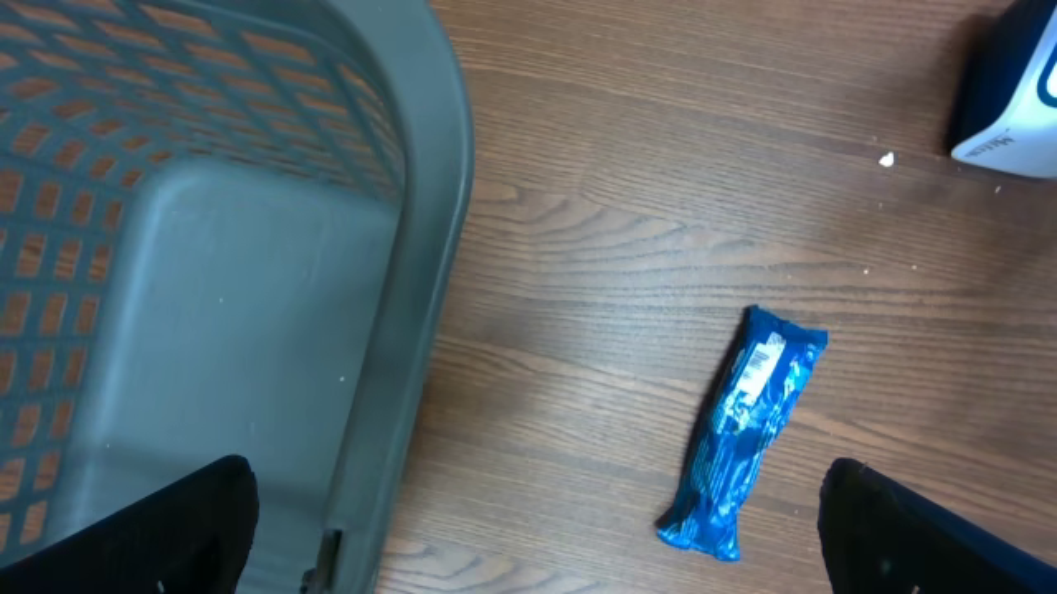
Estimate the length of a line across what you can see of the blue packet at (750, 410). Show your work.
Real size: about 18.0 cm
Opposite edges: (694, 548), (787, 322)
Apparent size = sqrt((787 - 694)^2 + (548 - 322)^2) = 244 px
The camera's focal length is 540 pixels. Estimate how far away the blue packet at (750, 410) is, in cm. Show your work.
Depth = focal length * real size / apparent size = 540 * 18.0 / 244 = 39.8 cm
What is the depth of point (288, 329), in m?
0.41
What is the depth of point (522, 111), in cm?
41.7
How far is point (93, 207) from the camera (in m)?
0.35
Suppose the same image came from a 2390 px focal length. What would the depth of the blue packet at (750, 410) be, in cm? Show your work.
Depth = focal length * real size / apparent size = 2390 * 18.0 / 244 = 176.3 cm
